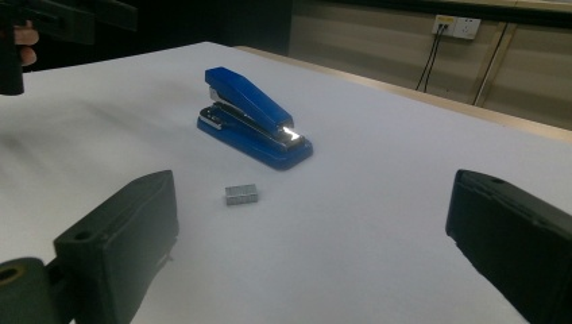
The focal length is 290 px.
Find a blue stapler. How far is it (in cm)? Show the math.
Pixel: (244, 119)
Opposite edges: (240, 148), (267, 96)
Size in the image = √((267 - 240)² + (148 - 96)²) = 59 px
Actual size ≈ 5.8 cm
Distance = focal length × actual size / size in the image = 290 × 5.8 / 59 = 28.5 cm
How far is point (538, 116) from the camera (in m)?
1.24
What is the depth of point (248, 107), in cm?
28.1
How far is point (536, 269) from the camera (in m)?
0.07
